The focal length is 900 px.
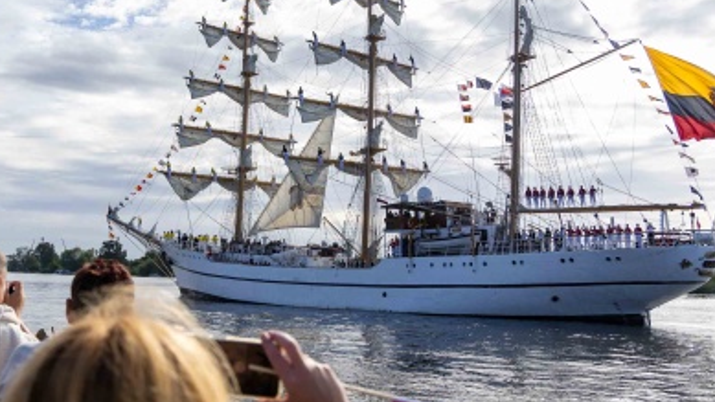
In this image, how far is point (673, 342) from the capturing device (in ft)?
107

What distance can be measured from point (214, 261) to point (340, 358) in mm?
36932

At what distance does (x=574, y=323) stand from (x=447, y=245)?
859 centimetres

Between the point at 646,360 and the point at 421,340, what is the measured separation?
7.40 m

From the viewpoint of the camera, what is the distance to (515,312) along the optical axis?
43.7 meters

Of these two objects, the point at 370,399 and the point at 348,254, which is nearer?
the point at 370,399

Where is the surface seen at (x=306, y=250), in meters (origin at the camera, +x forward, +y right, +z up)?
(57.56, -3.32, -3.17)

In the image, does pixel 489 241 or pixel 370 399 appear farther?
pixel 489 241

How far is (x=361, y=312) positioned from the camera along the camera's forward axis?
4803 cm

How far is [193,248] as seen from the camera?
6420cm

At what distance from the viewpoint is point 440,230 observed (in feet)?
159

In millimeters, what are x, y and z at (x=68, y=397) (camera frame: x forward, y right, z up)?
(1289, -421, -288)

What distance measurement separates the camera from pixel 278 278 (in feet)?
175

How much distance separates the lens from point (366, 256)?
53.9 metres

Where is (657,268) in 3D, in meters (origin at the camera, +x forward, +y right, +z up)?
(40.60, 12.92, -2.92)

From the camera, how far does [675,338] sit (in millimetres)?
34365

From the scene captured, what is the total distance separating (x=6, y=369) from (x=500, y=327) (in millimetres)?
35495

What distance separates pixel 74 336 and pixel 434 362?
22.7m

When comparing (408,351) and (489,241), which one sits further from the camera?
(489,241)

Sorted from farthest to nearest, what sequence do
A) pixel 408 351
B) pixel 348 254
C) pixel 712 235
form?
1. pixel 348 254
2. pixel 712 235
3. pixel 408 351

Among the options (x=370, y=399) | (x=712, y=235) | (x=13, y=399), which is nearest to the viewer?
(x=13, y=399)

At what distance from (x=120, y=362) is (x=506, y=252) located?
45.0 m

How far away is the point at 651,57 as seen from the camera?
2631cm
